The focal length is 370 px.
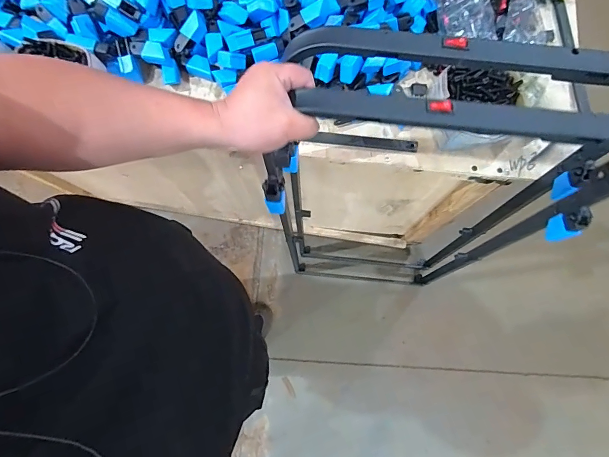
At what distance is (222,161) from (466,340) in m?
1.122

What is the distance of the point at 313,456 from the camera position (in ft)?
4.638

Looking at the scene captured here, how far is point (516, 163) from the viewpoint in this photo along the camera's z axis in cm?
71.9

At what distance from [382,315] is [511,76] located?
977 mm

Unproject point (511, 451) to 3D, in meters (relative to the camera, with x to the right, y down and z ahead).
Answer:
(0.796, 0.854, 1.386)

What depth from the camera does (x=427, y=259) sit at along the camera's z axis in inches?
55.17

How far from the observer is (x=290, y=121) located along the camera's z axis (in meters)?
0.382

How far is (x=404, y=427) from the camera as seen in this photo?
4.639 feet

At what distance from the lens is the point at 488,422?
1.394 m

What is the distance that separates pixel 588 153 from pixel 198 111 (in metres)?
0.612

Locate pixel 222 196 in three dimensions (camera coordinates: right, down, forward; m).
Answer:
(-0.253, -0.101, 1.150)

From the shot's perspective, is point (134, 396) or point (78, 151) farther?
point (78, 151)

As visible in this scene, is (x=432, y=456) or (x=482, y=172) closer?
(x=482, y=172)

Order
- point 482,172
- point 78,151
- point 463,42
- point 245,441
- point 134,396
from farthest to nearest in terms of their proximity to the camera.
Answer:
point 245,441 > point 482,172 > point 463,42 > point 78,151 > point 134,396

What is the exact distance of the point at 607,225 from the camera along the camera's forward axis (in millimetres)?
1619

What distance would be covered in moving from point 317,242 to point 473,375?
79.3cm

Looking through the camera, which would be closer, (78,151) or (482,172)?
(78,151)

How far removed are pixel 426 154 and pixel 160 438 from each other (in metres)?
0.655

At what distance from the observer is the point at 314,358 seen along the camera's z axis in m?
1.382

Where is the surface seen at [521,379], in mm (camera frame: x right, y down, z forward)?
(849, 588, 1404)

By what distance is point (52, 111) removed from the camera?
1.118ft

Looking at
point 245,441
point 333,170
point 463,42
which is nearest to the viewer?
point 463,42

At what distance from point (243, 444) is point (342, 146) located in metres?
1.125
